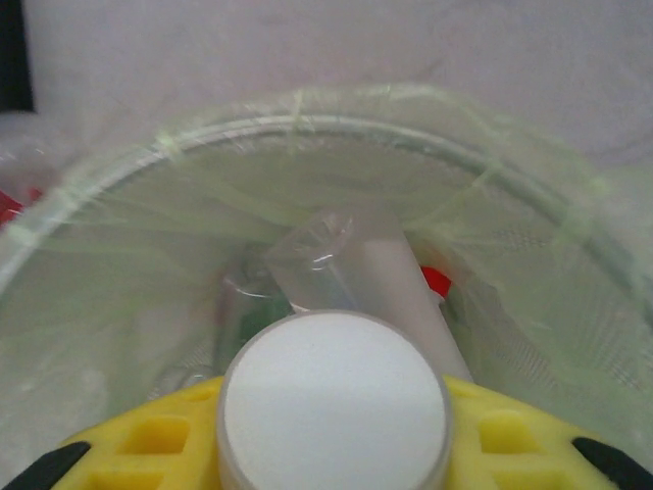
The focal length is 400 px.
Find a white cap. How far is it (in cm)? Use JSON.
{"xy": [332, 402], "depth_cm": 6.4}
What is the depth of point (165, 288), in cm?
22.6
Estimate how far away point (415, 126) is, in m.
0.118
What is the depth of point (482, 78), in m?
0.394
